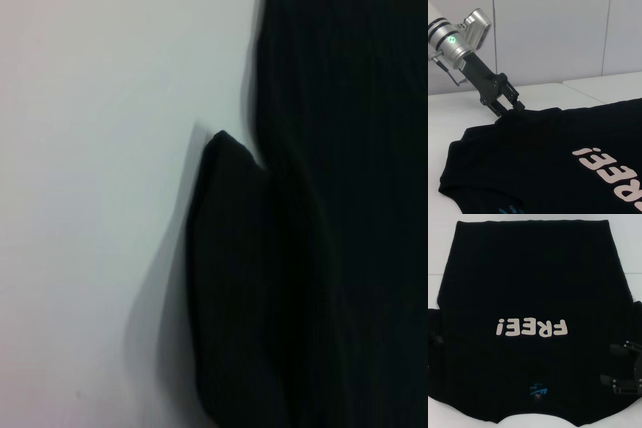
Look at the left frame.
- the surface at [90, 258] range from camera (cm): 17.5
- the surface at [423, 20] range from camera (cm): 49.3
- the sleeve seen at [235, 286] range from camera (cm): 21.3
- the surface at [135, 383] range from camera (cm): 17.3
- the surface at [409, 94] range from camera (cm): 41.7
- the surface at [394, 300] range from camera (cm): 30.2
